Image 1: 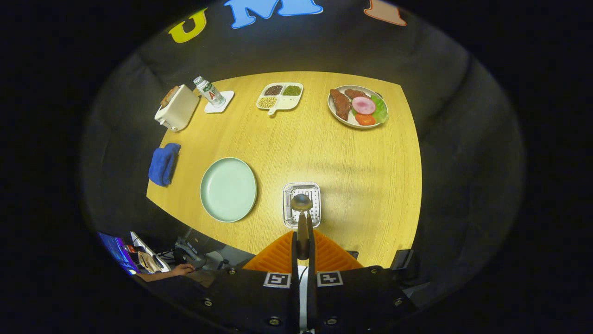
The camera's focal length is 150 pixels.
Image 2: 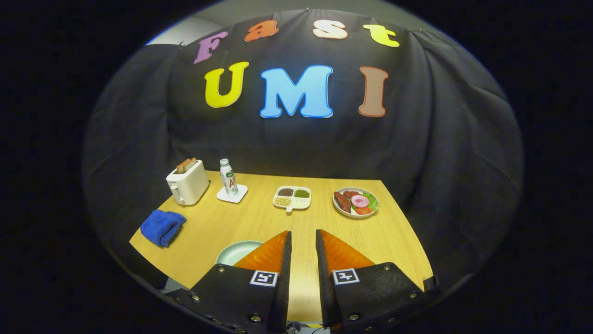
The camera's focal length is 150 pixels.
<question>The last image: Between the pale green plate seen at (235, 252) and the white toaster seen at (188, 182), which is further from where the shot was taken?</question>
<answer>the white toaster</answer>
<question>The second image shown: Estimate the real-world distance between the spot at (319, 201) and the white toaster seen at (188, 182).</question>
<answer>60.0 centimetres</answer>
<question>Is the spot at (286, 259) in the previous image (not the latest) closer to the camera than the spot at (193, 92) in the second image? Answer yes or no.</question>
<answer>yes</answer>
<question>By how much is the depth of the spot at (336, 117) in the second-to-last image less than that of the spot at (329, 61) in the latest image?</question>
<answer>8.5 centimetres</answer>
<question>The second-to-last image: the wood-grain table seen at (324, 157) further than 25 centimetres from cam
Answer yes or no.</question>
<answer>yes</answer>
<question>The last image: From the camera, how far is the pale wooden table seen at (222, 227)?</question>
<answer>47.5 centimetres</answer>
